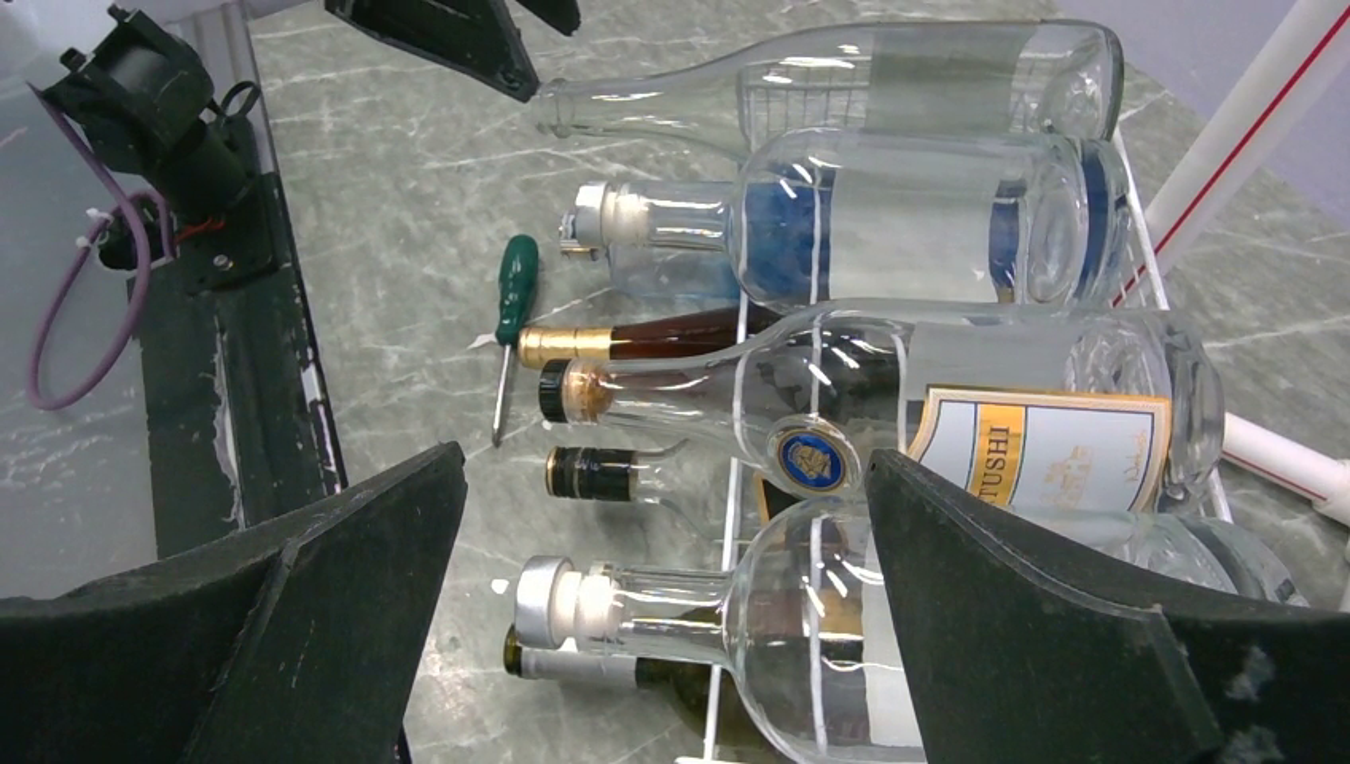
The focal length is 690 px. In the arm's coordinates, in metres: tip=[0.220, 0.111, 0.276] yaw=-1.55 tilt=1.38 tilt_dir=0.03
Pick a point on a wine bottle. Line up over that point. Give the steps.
Wine bottle: pixel (1053, 405)
Going straight down, the gripper lands at: (695, 586)
Gap right in the picture ≈ 0.126 m
Gap up in the picture ≈ 0.051 m
Picture right, in the arm's axes = (cos(yaw), sin(yaw)) = (cos(-1.55), sin(-1.55)) = (0.021, -1.000)
Picture up, in the arm's axes = (-sin(yaw), cos(yaw)) = (1.000, 0.021)
Move = gap right · picture right + gap up · picture up = 0.126 · (0.021, -1.000) + 0.051 · (1.000, 0.021) = (0.054, -0.125) m
Target = tip + move = (0.220, 0.111) + (0.054, -0.125) = (0.274, -0.014) m
Distance to move = √(0.054² + (-0.125)²) = 0.136 m
Lined up before the move (within 0.02 m)? 0.136 ≥ 0.02, so no
